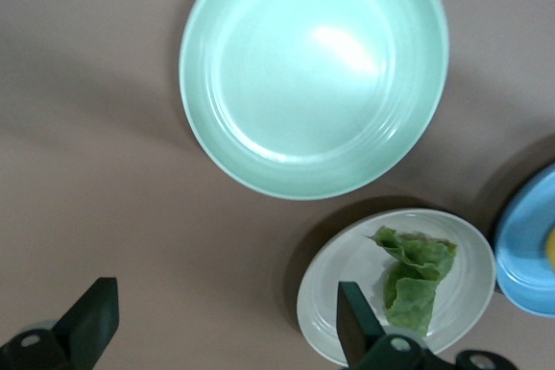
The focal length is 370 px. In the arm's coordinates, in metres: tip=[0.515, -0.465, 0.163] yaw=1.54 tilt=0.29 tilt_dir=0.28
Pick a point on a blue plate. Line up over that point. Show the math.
Blue plate: pixel (524, 273)
Going straight down, the gripper lands at: (222, 174)
Offset right in the image ≈ 0.310 m
Offset up in the image ≈ -0.139 m
Image right, in the arm's axes = (cos(yaw), sin(yaw)) = (cos(1.54), sin(1.54)) = (0.031, 1.000)
Image up, in the arm's axes = (-sin(yaw), cos(yaw)) = (-1.000, 0.031)
Move = offset right × image right + offset up × image up = 0.310 × (0.031, 1.000) + (-0.139) × (-1.000, 0.031) = (0.149, 0.306) m
New position = tip + move = (0.515, -0.465) + (0.149, 0.306) = (0.664, -0.159) m
Distance to move = √(0.149² + 0.306²) = 0.340 m
Already lined up (within 0.02 m)? 0.340 ≥ 0.02, so no
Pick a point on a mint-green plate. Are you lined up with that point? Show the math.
Mint-green plate: pixel (316, 47)
Going straight down, the gripper lands at: (222, 174)
Offset right in the image ≈ 0.077 m
Offset up in the image ≈ 0.093 m
Image right, in the arm's axes = (cos(yaw), sin(yaw)) = (cos(1.54), sin(1.54)) = (0.031, 1.000)
Image up, in the arm's axes = (-sin(yaw), cos(yaw)) = (-1.000, 0.031)
Move = offset right × image right + offset up × image up = 0.077 × (0.031, 1.000) + 0.093 × (-1.000, 0.031) = (-0.091, 0.080) m
New position = tip + move = (0.515, -0.465) + (-0.091, 0.080) = (0.424, -0.385) m
Distance to move = √((-0.091)² + 0.080²) = 0.121 m
Lined up (within 0.02 m)? 0.121 ≥ 0.02, so no
